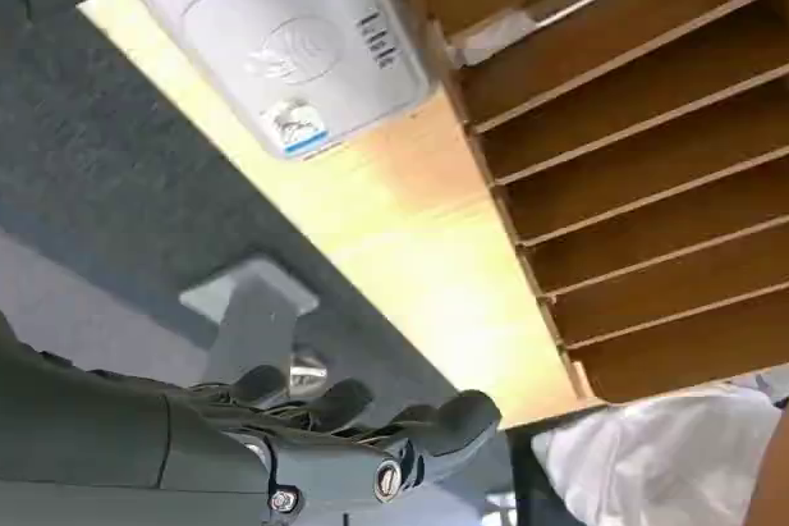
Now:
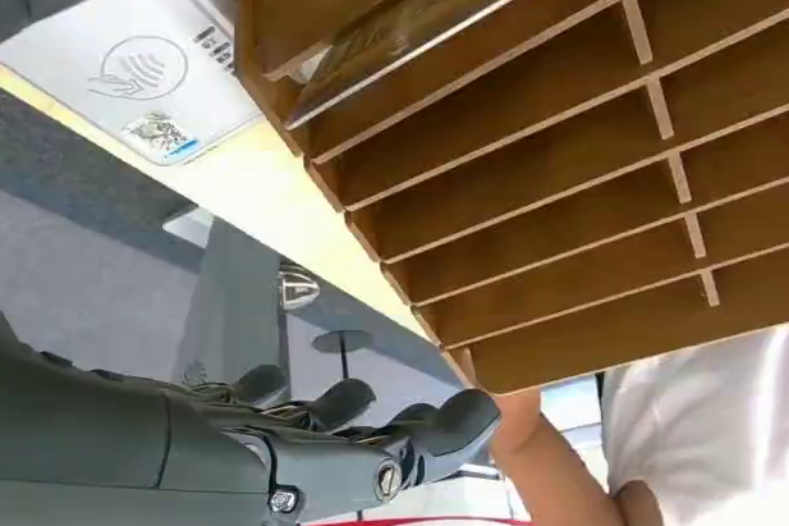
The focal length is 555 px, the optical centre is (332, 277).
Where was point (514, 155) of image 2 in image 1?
[658, 145]
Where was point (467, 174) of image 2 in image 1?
[608, 163]
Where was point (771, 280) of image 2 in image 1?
out of view
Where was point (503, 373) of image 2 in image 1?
[621, 380]
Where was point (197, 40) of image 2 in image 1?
[359, 25]
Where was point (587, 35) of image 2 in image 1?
[744, 27]
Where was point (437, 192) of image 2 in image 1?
[577, 180]
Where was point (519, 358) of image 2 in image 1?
[640, 366]
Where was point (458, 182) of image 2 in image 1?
[599, 170]
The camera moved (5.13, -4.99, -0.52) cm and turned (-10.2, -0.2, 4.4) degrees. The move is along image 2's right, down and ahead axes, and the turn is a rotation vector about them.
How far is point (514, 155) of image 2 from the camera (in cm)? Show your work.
Match in image 1: (658, 145)
Lens distortion: small
With the camera's turn undone = (658, 145) rotated by (10.2, 0.2, -4.4) degrees = (666, 7)
Shift in x = 666 - 514 = 152 px
Pixels from centre = 666 - 332 = 334 px
Depth = (focal length × move right - pixels from centre × move ahead) / shift = (555 × 5.13 - 334 × (-0.52)) / 152 = (2847.15 - (-173.68)) / 152 = 3020.83 / 152 = 19.9 cm
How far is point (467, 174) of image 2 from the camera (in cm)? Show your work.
Match in image 1: (608, 163)
Lens distortion: small
With the camera's turn undone = (608, 163) rotated by (10.2, 0.2, -4.4) degrees = (613, 32)
Shift in x = 613 - 467 = 146 px
Pixels from centre = 613 - 332 = 281 px
Depth = (focal length × move right - pixels from centre × move ahead) / shift = (555 × 5.13 - 281 × (-0.52)) / 146 = (2847.15 - (-146.12)) / 146 = 2993.27 / 146 = 20.5 cm
